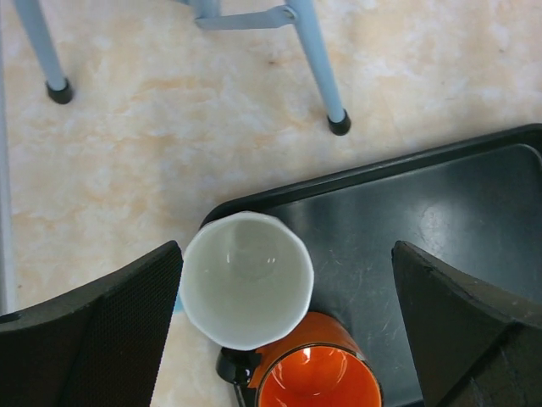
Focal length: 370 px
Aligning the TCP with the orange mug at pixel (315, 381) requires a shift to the right.
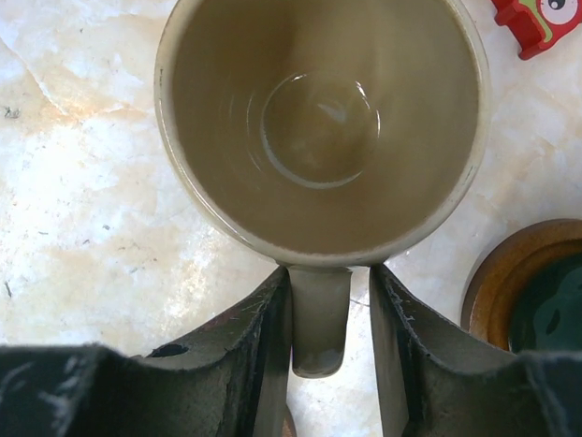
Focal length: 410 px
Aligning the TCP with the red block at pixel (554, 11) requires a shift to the right.
